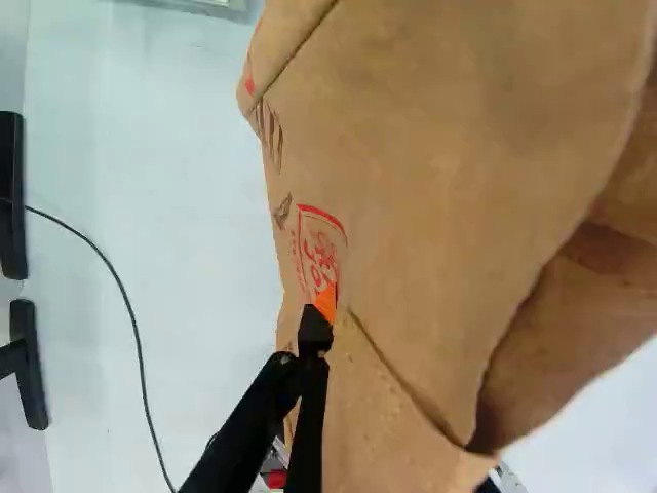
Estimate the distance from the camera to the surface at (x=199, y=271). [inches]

Around 35.7 in

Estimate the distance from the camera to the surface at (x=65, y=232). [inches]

Around 34.1 in

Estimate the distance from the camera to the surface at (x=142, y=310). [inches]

Around 36.7 in

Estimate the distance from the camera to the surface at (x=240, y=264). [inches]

Around 35.6 in

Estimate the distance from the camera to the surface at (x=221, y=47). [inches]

Around 30.4 in

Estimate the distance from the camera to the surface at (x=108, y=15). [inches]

Around 29.2 in

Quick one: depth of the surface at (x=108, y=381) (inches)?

Around 38.8 in

